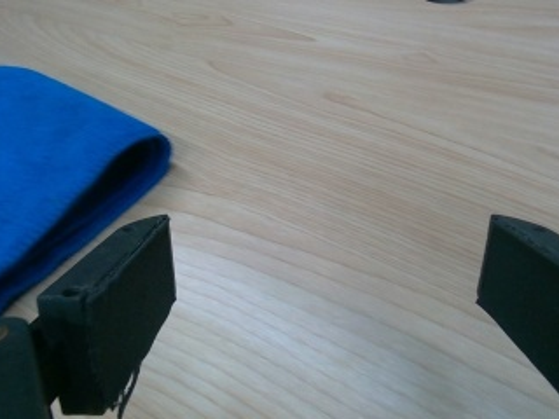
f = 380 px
**Which is the more faraway one, the cloth at (13,175) or the spot at pixel (23,395)?**
The more distant is the cloth at (13,175).

**Please tell me the depth of the spot at pixel (437,227) as seen from the camera.**
Depth: 161 mm.

**how far is it the spot at pixel (170,376) to the cloth at (13,175)**
Estimated: 131 mm.

**Is the spot at pixel (226,128) nearer than 100 mm to the camera or not? Write 1 for yes and 0 for no.**
0

**What is the direct line distance between the spot at pixel (23,395) and the spot at pixel (236,131)?**
Somewhere around 180 mm.

**How far is the spot at pixel (93,226) from where the picture was taken?**
Depth: 183 mm.

